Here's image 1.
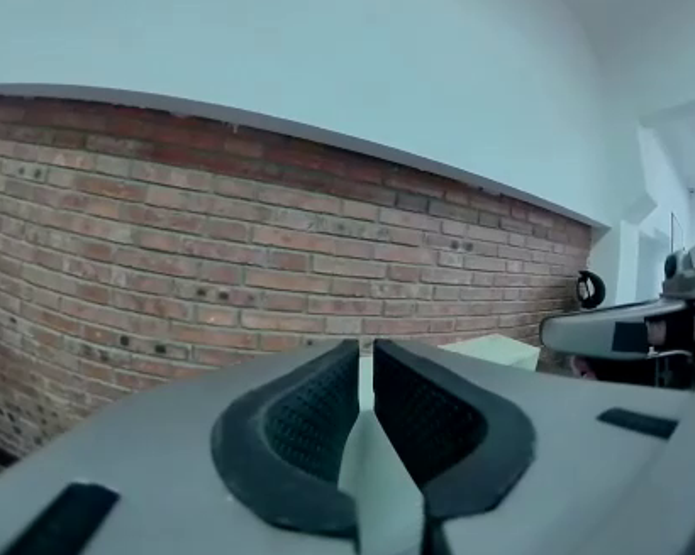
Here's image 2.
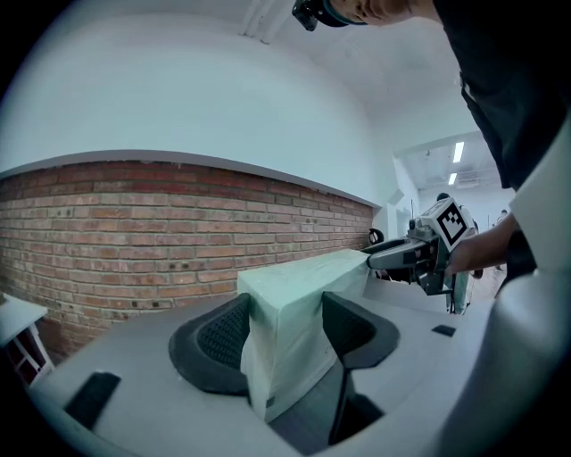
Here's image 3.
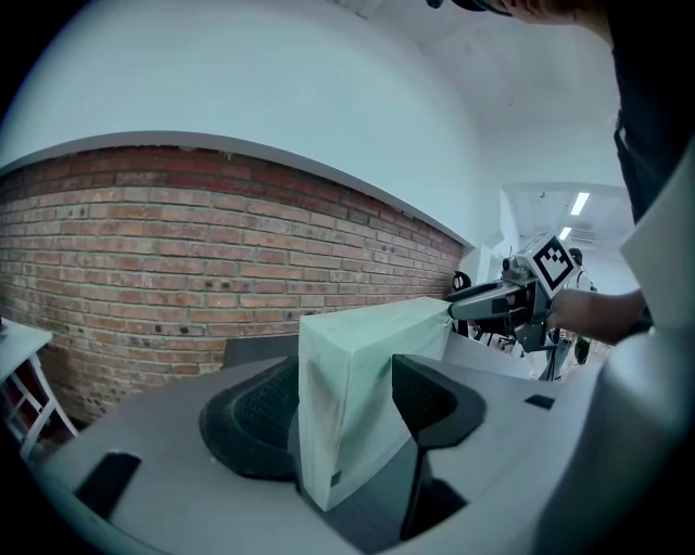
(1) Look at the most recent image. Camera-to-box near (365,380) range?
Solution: About 8.6 centimeters
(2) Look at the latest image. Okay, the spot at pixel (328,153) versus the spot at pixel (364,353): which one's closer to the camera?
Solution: The spot at pixel (364,353)
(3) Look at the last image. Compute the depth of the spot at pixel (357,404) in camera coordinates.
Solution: About 8.5 centimeters
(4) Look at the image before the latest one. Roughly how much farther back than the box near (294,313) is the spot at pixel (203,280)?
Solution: About 47.1 centimeters
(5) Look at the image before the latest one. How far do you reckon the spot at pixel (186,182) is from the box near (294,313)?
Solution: About 70.0 centimeters
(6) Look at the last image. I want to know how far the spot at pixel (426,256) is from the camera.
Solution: About 112.7 centimeters
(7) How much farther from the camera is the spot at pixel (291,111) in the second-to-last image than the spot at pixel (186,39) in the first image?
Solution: 30.4 centimeters
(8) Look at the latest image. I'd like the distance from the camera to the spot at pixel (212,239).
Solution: About 45.9 centimeters
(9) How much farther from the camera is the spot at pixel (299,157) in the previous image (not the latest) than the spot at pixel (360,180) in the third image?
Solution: 13.8 centimeters
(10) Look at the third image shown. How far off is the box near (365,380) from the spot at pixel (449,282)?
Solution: About 162.6 centimeters
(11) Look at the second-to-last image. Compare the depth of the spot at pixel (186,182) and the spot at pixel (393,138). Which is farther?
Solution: The spot at pixel (393,138)
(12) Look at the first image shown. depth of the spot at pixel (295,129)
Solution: About 57.0 centimeters
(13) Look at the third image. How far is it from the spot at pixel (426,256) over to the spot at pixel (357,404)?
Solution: About 120.1 centimeters
